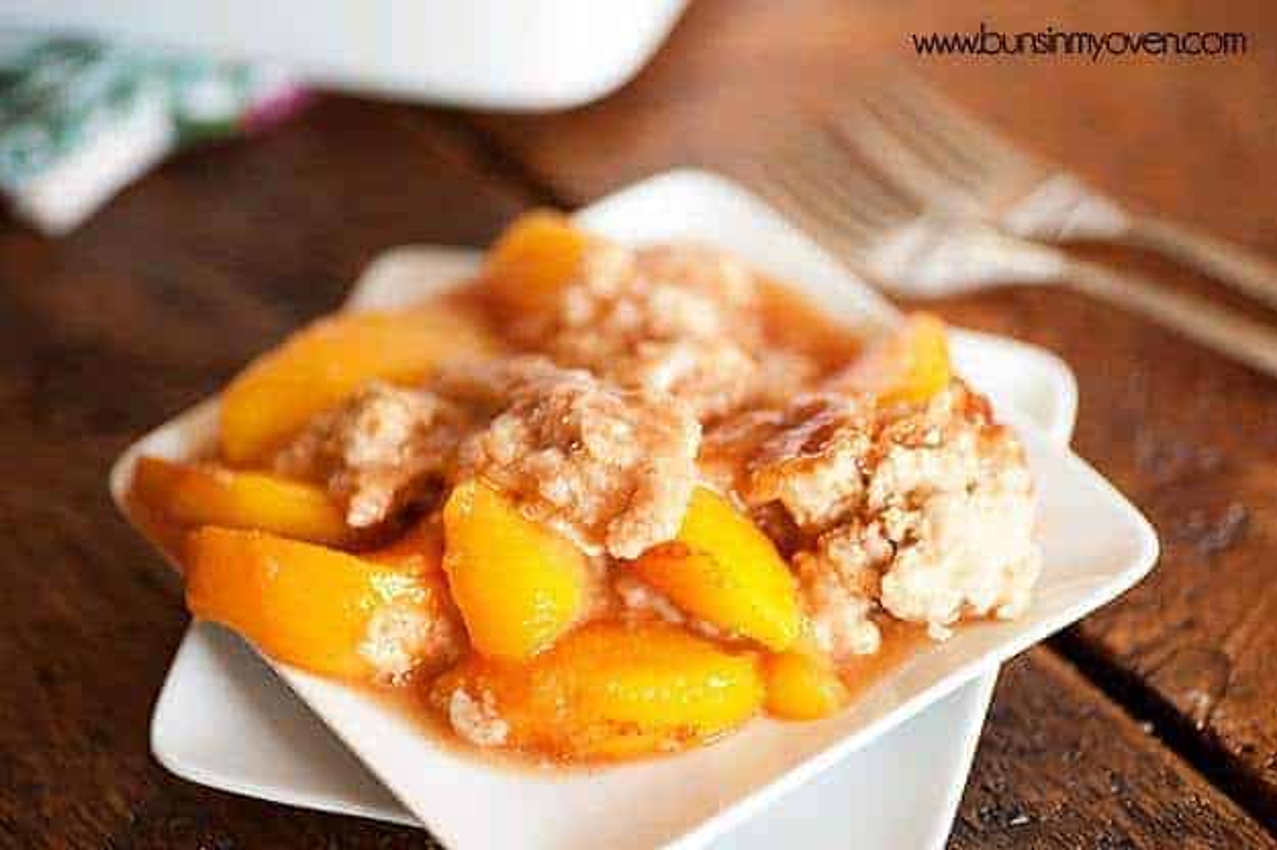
- Work out how long the dessert serving at pixel (x=603, y=501) is. Give it in centimetres. Just the number.
= 14.8
- How much distance separates the camera from the dessert serving at pixel (x=603, y=501) (centimetres)? Just the number.
= 41.2
- For a 2.4 cm opening, is the cobbler topping at pixel (x=889, y=507) narrow enough?
= no
- Tell me the distance from the viewpoint to the fork tine at pixel (x=818, y=205). Give it in centimetres. Just the number.
= 55.5
- To pick up the sliced peach at pixel (x=603, y=695), how wide is it across (centimetres)? Just the number.
= 2.2
